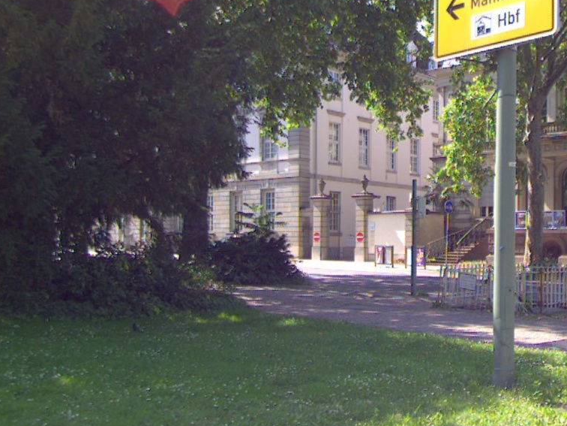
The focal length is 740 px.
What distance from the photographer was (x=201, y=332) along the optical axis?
1022 cm

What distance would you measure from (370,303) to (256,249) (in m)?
8.67

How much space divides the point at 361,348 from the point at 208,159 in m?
5.05

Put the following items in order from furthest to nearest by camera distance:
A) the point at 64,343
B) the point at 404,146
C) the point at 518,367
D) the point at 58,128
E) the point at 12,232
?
the point at 404,146, the point at 12,232, the point at 58,128, the point at 64,343, the point at 518,367

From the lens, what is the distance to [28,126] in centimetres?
1060

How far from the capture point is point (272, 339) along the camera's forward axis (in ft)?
31.8

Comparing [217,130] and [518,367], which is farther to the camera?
[217,130]

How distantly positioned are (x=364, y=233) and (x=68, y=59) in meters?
36.1

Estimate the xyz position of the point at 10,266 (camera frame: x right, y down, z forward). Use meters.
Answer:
(-4.30, 0.83, 12.39)

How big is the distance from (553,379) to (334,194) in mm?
46051

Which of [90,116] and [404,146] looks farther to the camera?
[404,146]

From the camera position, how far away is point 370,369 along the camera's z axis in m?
7.81

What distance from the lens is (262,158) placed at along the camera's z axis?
2057 inches

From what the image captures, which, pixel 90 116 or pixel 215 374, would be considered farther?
pixel 90 116

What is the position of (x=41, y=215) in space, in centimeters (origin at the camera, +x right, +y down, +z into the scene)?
(-404, 5, 1311)

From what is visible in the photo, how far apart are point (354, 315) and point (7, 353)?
5688mm

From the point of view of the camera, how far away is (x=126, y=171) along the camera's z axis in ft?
39.5

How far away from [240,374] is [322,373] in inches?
34.0

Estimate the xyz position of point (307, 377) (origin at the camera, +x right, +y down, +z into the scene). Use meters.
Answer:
(0.25, 1.54, 7.17)

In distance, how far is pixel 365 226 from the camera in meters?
45.7

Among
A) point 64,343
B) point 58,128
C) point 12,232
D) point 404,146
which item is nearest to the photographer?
point 64,343

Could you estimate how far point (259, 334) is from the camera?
10005 mm

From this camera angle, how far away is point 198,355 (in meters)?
8.47
